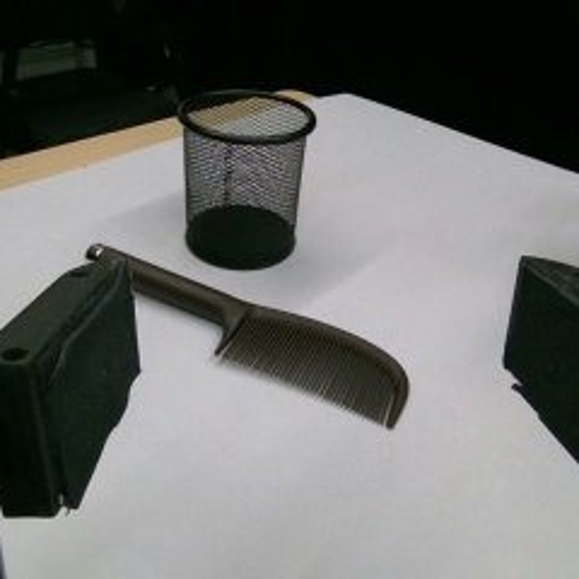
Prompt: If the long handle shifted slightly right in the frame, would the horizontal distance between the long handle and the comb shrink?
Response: yes

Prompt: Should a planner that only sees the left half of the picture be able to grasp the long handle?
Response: yes

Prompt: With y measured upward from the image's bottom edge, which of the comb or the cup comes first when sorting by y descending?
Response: the cup

